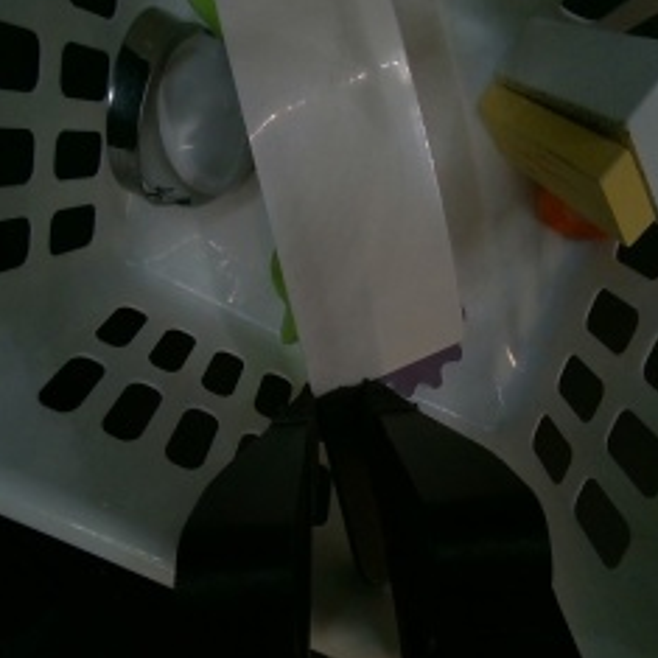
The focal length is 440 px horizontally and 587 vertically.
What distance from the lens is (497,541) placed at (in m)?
0.071

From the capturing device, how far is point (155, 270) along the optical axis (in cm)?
22.9

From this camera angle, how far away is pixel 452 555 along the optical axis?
70mm

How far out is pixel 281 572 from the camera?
0.069 metres
